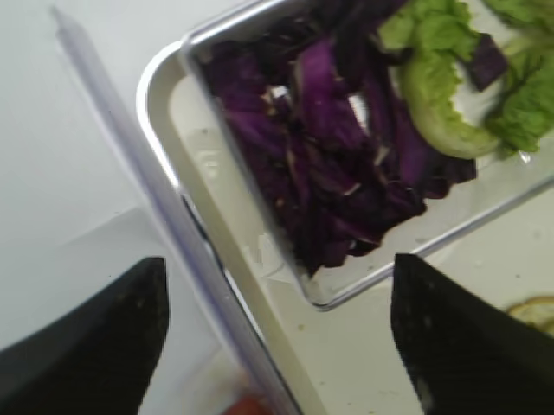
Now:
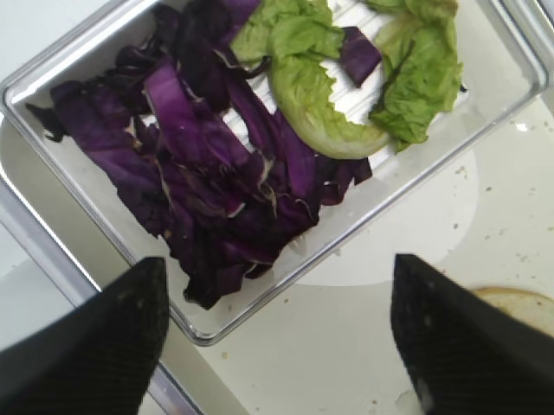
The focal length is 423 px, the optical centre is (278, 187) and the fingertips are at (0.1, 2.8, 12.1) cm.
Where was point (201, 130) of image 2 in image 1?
[332, 108]
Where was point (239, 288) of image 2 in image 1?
[342, 264]
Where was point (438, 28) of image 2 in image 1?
out of view
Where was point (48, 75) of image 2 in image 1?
[219, 28]
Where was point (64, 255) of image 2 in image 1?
[183, 208]
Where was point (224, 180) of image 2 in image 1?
[343, 159]
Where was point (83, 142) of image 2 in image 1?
[228, 101]
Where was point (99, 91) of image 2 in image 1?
[242, 56]
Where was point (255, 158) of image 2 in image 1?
[372, 143]
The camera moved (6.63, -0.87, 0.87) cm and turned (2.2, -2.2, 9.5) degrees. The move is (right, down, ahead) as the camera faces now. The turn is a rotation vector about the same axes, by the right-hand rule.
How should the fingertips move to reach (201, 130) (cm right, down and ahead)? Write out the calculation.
Same point in image 1: (332, 108)
Lens distortion: small
Without the rotation = (332, 108) rotated by (-2.2, 2.2, -9.5) degrees = (336, 115)
Disparity in x = 336 − 201 = 135 px
Pixels from centre = 336 − 278 = 58 px
Depth = (focal length × move right − pixels from centre × move ahead) / disparity = (423 × 6.63 − 58 × 0.87) / 135 = (2804.49 − 50.46) / 135 = 2754.03 / 135 = 20.4 cm
Right of the camera = (x − centre x) × depth / focal length = (201 − 278) × 20.4 / 423 = -3.7 cm
Down from the camera = (y − centre y) × depth / focal length = (130 − 187) × 20.4 / 423 = -2.7 cm
From the fingertips = (right, down, depth) − fingertips = (-3.7, -2.7, 20.4) − (0.1, 2.8, 12.1) = (-3.8, -5.5, 8.3) cm
Between the fingers? no
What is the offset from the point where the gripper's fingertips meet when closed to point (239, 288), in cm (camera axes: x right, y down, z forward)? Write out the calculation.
Same point in image 1: (342, 264)
Lens distortion: small
Without the rotation = (342, 264) rotated by (-2.2, 2.2, -9.5) degrees = (373, 268)
Disparity in x = 373 − 239 = 134 px
Pixels from centre = 373 − 278 = 95 px
Depth = (focal length × move right − pixels from centre × move ahead) / disparity = (423 × 6.63 − 95 × 0.87) / 134 = (2804.49 − 82.65) / 134 = 2721.84 / 134 = 20.3 cm
Right of the camera = (x − centre x) × depth / focal length = (239 − 278) × 20.3 / 423 = -1.9 cm
Down from the camera = (y − centre y) × depth / focal length = (288 − 187) × 20.3 / 423 = 4.8 cm
From the fingertips = (right, down, depth) − fingertips = (-1.9, 4.8, 20.3) − (0.1, 2.8, 12.1) = (-2.0, 2.0, 8.2) cm
Between the fingers? no
